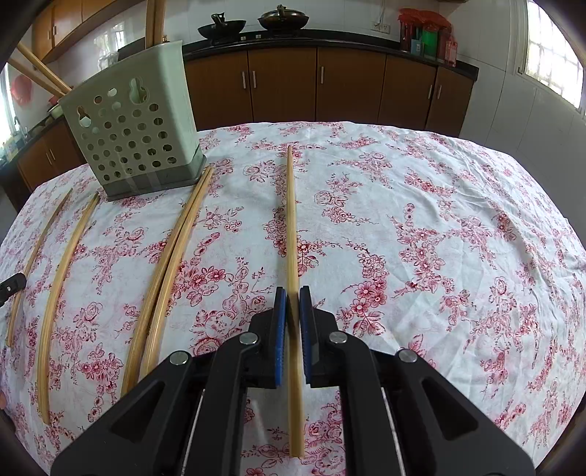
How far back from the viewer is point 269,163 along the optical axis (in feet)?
0.723

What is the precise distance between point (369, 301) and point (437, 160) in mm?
233

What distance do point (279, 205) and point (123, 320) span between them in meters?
0.145

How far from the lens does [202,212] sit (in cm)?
17.4

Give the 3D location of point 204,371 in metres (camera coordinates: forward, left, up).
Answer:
(0.064, 0.031, -0.046)

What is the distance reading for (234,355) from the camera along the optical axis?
66 mm

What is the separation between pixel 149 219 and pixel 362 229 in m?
0.177

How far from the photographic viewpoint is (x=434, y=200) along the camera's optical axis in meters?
0.187

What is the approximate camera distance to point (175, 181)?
19.7 cm

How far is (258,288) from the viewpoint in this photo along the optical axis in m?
0.130

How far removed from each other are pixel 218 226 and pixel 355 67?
128.2cm

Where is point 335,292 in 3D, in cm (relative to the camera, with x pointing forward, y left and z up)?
(12.8, -2.5, -3.2)

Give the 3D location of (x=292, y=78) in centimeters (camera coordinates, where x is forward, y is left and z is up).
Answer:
(100.2, 0.3, 85.9)

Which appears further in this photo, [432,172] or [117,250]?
[432,172]

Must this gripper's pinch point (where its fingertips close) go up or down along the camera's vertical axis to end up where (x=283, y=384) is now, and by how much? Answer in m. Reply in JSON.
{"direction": "down", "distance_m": 0.036}

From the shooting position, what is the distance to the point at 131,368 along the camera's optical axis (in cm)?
8.9

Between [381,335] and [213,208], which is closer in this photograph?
[381,335]

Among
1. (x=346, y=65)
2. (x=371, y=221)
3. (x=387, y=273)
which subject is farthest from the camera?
(x=346, y=65)

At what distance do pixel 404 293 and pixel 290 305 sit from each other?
7.1cm

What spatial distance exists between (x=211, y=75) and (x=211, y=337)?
1.305 m

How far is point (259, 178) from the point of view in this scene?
0.666ft

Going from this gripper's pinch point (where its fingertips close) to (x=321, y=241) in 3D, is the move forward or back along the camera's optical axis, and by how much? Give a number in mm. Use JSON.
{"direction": "forward", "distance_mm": 25}

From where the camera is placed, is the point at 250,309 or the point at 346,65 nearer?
the point at 250,309

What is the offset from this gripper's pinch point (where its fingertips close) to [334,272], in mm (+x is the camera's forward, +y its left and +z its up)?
(8, -24, 15)

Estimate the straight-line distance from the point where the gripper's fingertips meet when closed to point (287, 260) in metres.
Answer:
0.026

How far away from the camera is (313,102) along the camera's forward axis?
1.121 m

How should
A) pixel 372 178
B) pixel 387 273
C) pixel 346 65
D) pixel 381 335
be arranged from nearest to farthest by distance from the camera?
1. pixel 381 335
2. pixel 387 273
3. pixel 372 178
4. pixel 346 65
